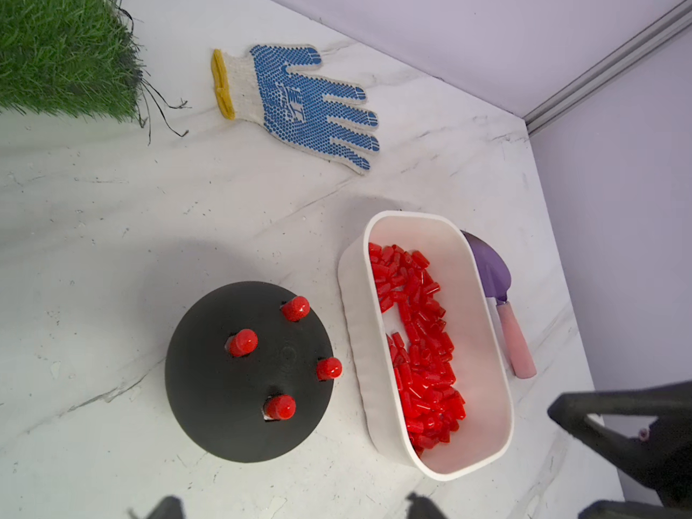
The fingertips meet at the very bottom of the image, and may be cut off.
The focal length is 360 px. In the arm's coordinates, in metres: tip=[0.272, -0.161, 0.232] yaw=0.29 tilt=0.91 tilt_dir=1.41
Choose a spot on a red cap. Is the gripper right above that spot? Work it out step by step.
Red cap: pixel (296, 309)
Going straight down, the gripper lands at: (161, 469)
Error right in the picture ~ 0.046 m
Error up in the picture ~ 0.088 m
Picture right, in the arm's axes = (cos(yaw), sin(yaw)) = (cos(0.29), sin(0.29)) = (0.958, 0.286)
Picture up, in the arm's axes = (-sin(yaw), cos(yaw)) = (-0.286, 0.958)
Move = error right * picture right + error up * picture up = 0.046 * (0.958, 0.286) + 0.088 * (-0.286, 0.958) = (0.019, 0.097) m
New position = tip + move = (0.272, -0.161) + (0.019, 0.097) = (0.291, -0.064) m
Length of the move = sqrt(0.019**2 + 0.097**2) = 0.099 m
Lined up (within 0.02 m)? 0.099 >= 0.02, so no
